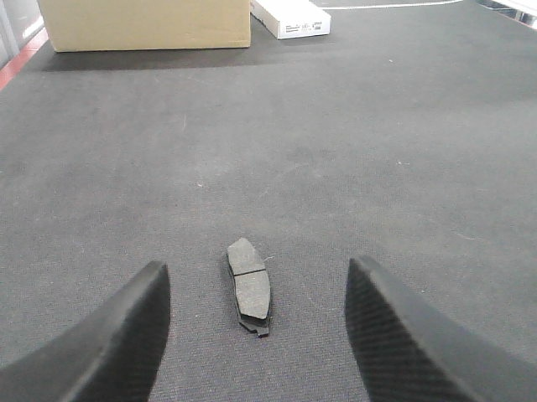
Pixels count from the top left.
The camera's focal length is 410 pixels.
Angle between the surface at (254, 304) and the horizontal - 1 degree
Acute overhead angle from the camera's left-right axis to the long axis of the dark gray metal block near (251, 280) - 78 degrees
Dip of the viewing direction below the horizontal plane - 38 degrees
